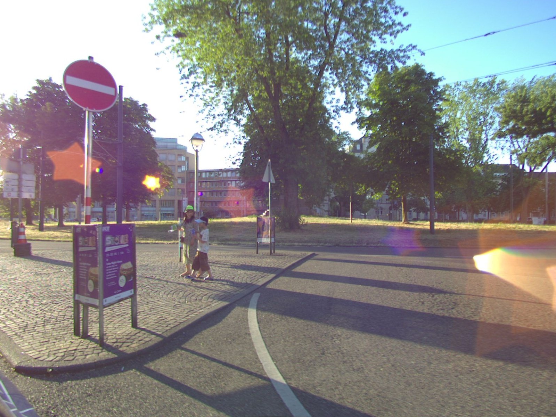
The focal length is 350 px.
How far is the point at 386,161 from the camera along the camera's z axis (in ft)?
95.9

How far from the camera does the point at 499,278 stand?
7420 mm

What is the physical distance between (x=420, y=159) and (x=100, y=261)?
24.9m

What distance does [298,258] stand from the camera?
10996 millimetres

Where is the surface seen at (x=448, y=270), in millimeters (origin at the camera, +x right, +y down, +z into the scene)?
(4137, 1467, 8453)

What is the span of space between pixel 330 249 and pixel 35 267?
435 inches

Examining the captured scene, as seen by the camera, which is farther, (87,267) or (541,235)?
(541,235)

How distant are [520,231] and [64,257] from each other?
2856 cm

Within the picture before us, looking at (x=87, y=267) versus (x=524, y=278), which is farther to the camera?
(x=87, y=267)

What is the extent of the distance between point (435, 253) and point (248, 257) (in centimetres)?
745

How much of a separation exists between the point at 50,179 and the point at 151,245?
25485 mm

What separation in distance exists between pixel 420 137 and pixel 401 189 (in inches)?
176

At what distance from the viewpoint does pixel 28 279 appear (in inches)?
301

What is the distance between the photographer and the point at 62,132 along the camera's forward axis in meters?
28.8

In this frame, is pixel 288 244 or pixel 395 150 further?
pixel 395 150

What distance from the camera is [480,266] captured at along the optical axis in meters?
9.31

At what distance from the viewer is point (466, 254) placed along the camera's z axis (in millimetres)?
13217

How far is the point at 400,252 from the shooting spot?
13.9m

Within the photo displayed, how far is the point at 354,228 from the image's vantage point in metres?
28.6

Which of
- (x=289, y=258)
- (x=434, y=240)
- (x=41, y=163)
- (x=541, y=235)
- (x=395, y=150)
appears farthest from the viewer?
(x=41, y=163)

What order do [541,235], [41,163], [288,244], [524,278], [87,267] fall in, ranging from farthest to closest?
[41,163]
[541,235]
[288,244]
[87,267]
[524,278]

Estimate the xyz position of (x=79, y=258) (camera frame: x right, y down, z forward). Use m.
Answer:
(-6.68, 1.62, 11.56)

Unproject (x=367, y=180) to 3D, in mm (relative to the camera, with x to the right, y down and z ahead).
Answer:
(8202, -2444, 31819)
